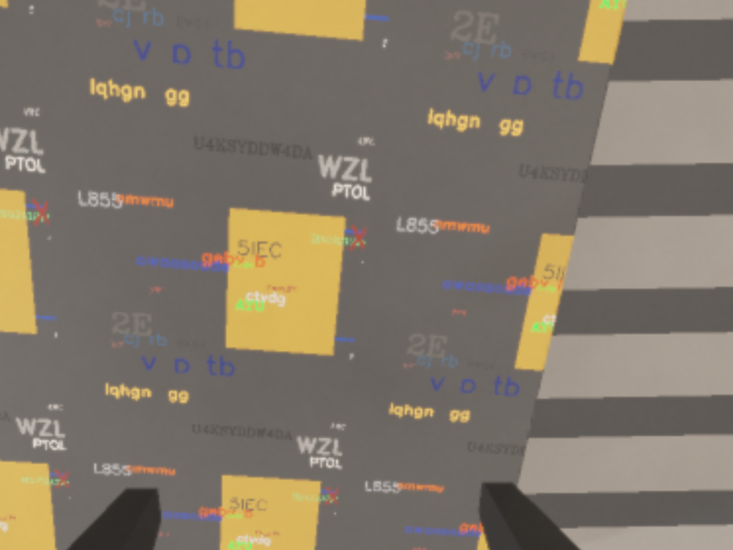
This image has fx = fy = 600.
Measured from the camera, the box seen at (199, 272) is 5.2 in away.
When point (348, 150) and point (604, 450) are compared by camera distance, the farther is point (604, 450).
Point (148, 89) lies at roughly 4.7 in from the camera.
In this image, the depth of point (358, 515) is roughly 6.0 in.
